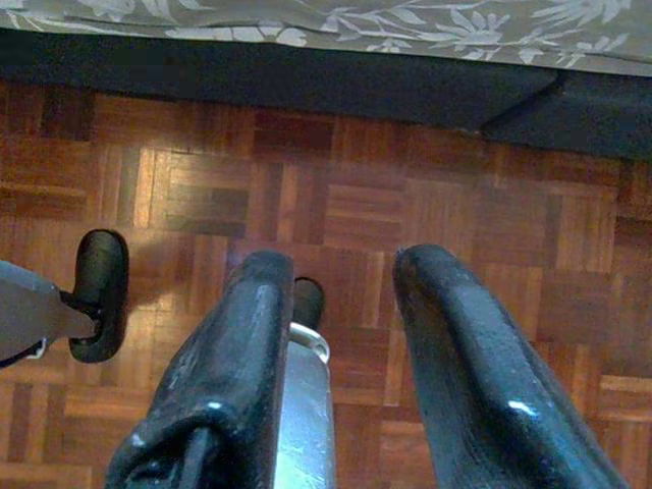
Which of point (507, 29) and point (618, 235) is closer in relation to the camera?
point (507, 29)

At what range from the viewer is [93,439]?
2.148 feet

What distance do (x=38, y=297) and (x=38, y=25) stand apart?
30.8 cm

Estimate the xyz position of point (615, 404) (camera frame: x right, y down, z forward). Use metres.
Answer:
(0.530, 0.308, 0.742)

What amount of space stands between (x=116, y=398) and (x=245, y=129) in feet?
1.60

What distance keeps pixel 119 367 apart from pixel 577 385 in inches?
31.38

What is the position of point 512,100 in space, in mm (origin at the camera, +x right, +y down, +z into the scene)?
(258, -191, 564)

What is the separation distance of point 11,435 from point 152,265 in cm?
34.9

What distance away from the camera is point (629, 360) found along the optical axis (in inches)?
29.19

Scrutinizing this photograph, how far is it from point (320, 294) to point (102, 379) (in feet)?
1.25

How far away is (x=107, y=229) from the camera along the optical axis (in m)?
0.65

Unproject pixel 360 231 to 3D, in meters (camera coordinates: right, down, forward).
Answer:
(0.056, -0.010, 0.697)

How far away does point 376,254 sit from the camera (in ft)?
2.30

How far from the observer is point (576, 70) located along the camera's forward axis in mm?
478

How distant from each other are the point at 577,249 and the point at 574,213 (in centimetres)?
6.5

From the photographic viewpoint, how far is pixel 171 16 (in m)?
0.43

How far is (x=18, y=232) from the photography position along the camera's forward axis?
63.8 centimetres

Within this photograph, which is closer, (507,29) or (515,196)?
(507,29)

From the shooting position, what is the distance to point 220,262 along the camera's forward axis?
671 millimetres

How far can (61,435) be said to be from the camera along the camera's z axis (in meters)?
0.65
